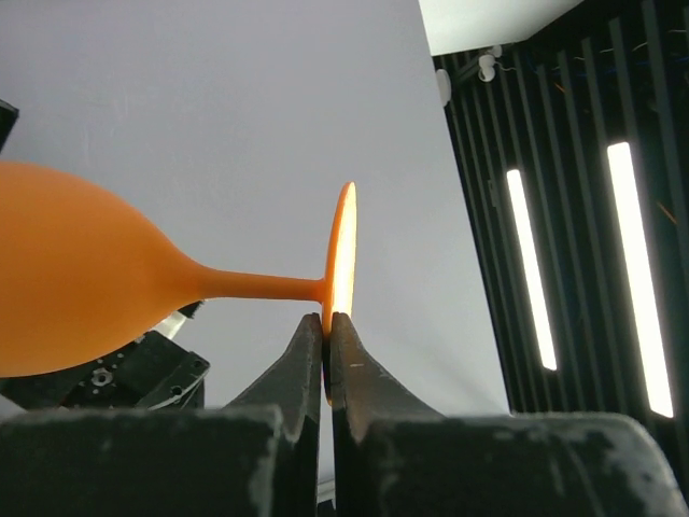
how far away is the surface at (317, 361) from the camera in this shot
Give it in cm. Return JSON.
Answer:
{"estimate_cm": 10.2}
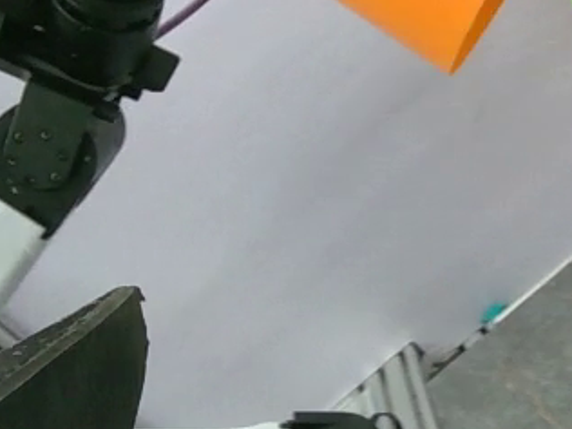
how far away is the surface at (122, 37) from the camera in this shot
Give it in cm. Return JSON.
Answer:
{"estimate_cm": 40.9}
